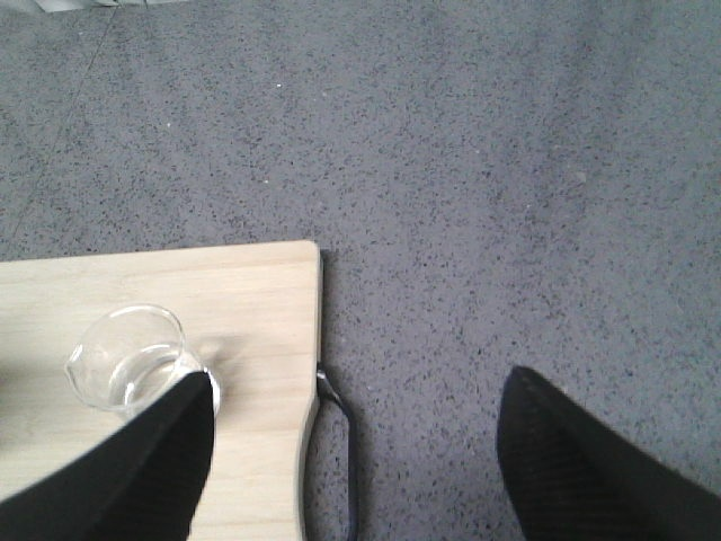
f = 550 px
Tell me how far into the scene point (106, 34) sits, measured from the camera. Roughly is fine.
55 cm
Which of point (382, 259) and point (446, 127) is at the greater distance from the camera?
point (446, 127)
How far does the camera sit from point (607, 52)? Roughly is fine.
46 cm
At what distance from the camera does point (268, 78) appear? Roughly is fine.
48 cm
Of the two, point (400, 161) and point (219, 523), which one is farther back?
point (400, 161)
